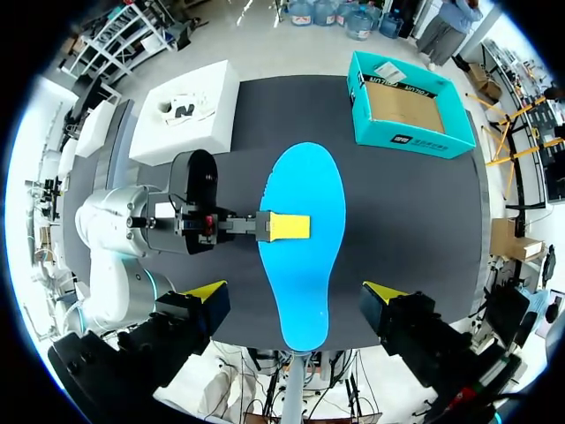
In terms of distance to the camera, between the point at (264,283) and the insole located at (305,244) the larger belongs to the point at (264,283).
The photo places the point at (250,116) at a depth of 54.5 cm.
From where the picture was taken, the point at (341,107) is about 52.8 cm away.
